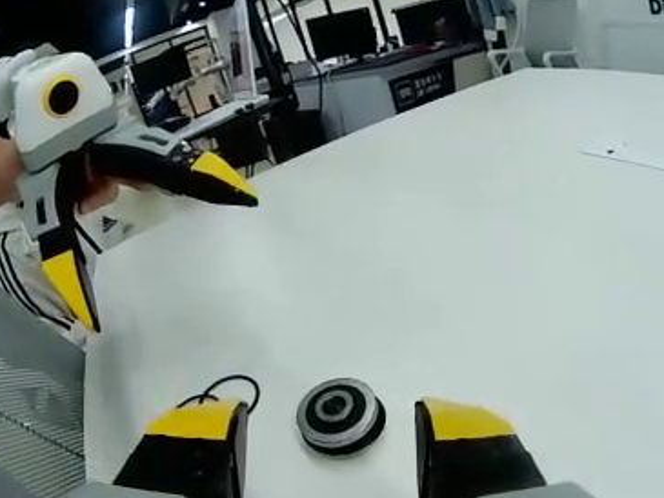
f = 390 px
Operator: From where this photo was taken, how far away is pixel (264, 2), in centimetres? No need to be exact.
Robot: 416 centimetres
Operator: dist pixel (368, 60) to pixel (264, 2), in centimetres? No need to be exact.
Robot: 292 centimetres
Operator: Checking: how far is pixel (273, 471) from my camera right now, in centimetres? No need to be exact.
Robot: 18 centimetres
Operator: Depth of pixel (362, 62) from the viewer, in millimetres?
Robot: 2273 millimetres
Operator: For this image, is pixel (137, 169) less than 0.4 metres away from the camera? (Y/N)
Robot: Y
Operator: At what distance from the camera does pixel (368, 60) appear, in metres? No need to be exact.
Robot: 2.27 metres
